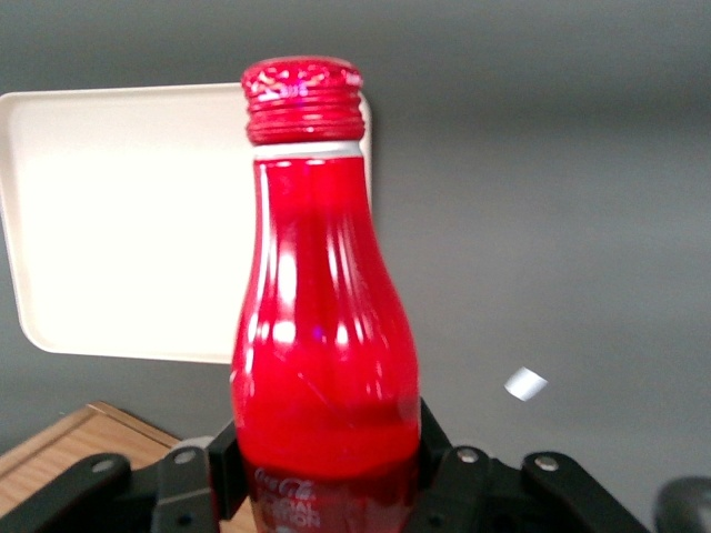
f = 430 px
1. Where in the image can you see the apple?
The camera can't see the apple from here.
2. Locate a bottle and estimate the distance from the camera (inches).
column 323, row 323, 4.1 in
